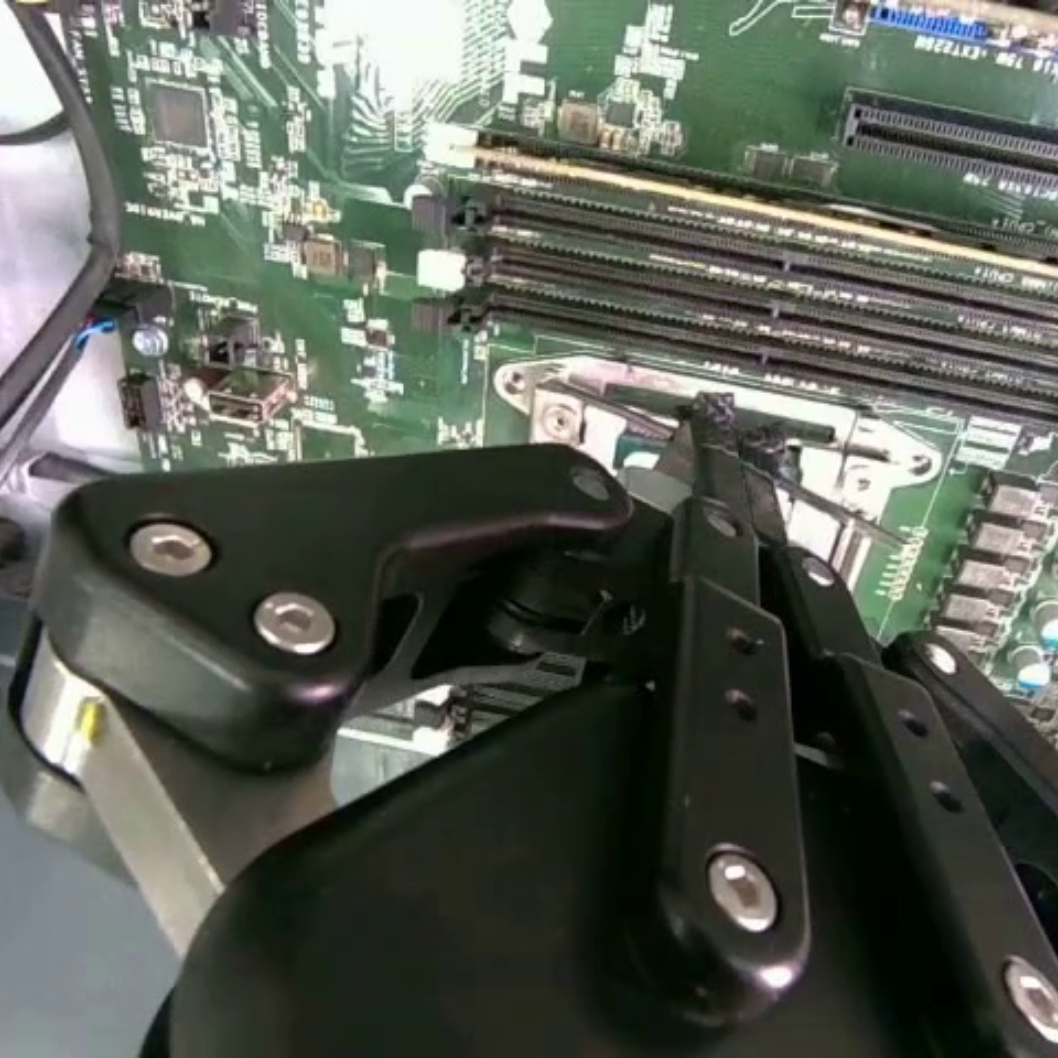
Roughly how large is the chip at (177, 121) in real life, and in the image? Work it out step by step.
True size ≈ 1.1 cm
Edges: (177, 87), (177, 144)
Size in the image = 144 - 87 = 57 px
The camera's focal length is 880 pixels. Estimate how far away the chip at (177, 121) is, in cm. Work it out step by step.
Depth = focal length × true size / size in the image = 880 × 1.1 / 57 = 17.0 cm
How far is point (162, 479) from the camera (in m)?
0.078
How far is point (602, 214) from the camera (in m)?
0.173
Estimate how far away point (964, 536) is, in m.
0.208
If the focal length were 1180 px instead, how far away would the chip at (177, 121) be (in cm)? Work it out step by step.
Depth = focal length × true size / size in the image = 1180 × 1.1 / 57 = 22.8 cm
